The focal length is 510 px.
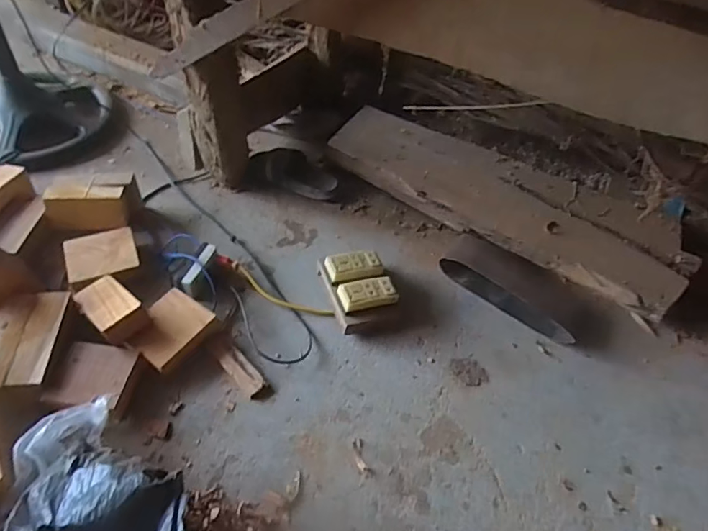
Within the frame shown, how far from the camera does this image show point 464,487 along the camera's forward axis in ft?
2.496

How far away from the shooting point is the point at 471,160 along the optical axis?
118.6cm

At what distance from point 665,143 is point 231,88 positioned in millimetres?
907

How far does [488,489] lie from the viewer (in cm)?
76.3

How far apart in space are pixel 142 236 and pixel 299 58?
0.600 metres

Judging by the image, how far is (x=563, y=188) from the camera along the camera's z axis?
1.158m

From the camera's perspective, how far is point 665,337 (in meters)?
0.994

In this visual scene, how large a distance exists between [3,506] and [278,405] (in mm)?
371

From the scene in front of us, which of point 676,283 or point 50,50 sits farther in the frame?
point 50,50

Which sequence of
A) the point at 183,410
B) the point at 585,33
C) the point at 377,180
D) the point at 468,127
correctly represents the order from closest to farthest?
the point at 585,33 < the point at 183,410 < the point at 377,180 < the point at 468,127

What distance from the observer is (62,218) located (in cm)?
97.4

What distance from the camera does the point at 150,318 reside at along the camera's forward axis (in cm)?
82.6

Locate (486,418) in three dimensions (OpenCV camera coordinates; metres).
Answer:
(0.216, 0.251, 0.839)

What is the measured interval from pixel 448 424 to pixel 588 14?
0.616m

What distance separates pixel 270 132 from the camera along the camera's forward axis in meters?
1.304

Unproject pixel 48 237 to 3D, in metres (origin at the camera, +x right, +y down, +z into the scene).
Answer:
(-0.575, -0.052, 0.964)

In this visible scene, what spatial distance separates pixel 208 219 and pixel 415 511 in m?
0.697

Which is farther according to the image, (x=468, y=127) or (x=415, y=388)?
(x=468, y=127)

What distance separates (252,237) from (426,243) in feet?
1.201

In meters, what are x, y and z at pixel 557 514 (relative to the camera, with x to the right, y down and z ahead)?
(0.297, 0.364, 0.747)

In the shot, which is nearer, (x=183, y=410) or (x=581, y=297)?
(x=183, y=410)

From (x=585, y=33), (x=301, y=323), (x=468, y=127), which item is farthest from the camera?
(x=468, y=127)

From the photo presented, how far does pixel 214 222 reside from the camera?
3.543ft
